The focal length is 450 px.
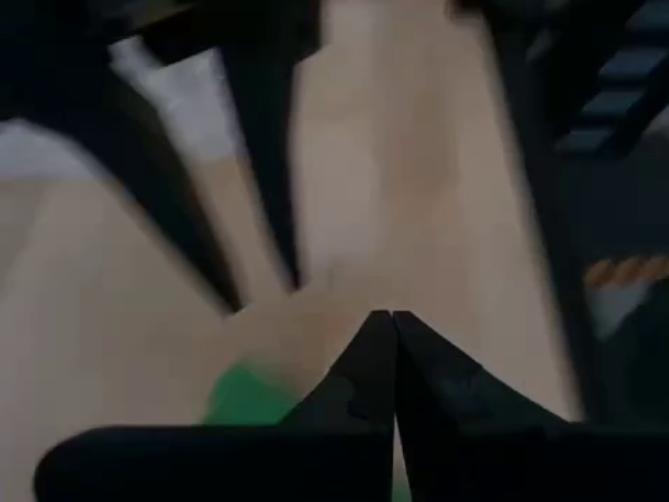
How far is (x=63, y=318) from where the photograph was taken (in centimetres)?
19.8

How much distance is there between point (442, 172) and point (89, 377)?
18.7cm

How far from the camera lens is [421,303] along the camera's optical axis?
0.196m

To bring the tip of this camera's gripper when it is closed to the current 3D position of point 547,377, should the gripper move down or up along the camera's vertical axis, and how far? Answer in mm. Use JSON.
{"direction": "down", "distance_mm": 31}

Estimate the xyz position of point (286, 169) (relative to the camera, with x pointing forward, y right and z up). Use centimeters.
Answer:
(11.3, -1.2, 2.0)

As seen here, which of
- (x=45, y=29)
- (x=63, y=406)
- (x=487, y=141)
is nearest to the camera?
(x=45, y=29)

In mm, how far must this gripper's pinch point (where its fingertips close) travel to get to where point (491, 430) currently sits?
55

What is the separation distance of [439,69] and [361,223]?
5.00 inches

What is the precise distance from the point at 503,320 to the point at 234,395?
11.5 centimetres

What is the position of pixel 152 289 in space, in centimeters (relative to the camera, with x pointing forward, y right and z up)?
(20.4, -8.1, -1.7)

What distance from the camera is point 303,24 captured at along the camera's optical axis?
119mm

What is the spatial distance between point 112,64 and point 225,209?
0.127 meters

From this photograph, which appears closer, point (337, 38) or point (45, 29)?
point (45, 29)

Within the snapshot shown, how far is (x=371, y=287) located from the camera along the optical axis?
20.0 centimetres

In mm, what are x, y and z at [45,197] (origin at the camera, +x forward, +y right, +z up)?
(234, -147, 27)

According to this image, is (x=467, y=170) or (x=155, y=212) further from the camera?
(x=467, y=170)

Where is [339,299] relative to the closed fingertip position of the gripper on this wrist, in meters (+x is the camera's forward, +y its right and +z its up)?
(0.089, -0.012, -0.001)

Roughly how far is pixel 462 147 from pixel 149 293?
0.173 m

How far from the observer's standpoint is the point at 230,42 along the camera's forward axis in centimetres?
10.2

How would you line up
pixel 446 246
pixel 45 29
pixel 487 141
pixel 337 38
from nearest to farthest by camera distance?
pixel 45 29, pixel 446 246, pixel 487 141, pixel 337 38

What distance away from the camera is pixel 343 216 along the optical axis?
0.221 m

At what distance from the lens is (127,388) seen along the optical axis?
7.13 inches

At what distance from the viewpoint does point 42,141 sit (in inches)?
10.02

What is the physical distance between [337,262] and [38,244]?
5.66 inches

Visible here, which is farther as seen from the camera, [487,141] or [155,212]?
[487,141]

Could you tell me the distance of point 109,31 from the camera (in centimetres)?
10.5

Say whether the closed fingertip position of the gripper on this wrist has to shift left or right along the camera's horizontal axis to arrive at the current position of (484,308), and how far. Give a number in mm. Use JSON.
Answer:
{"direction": "right", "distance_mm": 51}
